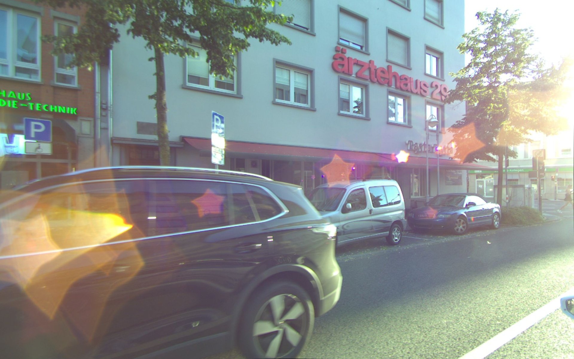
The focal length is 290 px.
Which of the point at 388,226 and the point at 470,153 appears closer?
the point at 388,226

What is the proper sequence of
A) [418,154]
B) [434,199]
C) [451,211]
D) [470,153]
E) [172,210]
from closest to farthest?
[172,210] → [451,211] → [434,199] → [470,153] → [418,154]

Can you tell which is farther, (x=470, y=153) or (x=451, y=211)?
(x=470, y=153)

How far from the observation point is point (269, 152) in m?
8.97

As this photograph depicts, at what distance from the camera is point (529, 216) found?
511 inches

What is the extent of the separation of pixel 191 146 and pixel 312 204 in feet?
24.9

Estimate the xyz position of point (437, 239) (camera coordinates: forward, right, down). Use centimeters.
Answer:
(852, 430, 161)

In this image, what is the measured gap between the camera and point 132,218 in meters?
3.14

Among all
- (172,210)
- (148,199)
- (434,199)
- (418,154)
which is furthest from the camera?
(418,154)

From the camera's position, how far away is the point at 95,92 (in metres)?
8.03

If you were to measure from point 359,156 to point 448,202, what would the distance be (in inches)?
138

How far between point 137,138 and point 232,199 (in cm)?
596

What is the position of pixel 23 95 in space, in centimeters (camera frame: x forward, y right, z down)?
(728, -658, -205)

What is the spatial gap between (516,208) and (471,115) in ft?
15.6

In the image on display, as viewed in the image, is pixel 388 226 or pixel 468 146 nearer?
pixel 388 226

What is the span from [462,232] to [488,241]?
4.90 ft

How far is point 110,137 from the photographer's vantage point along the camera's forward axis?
8149 mm

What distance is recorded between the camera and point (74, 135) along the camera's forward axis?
7.76 meters

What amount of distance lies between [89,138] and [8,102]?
5.74 feet

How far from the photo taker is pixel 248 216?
3449 millimetres

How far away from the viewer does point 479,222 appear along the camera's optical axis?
10651mm

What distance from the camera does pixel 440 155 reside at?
17843 mm

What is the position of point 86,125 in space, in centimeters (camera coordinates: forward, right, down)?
(793, -545, -144)
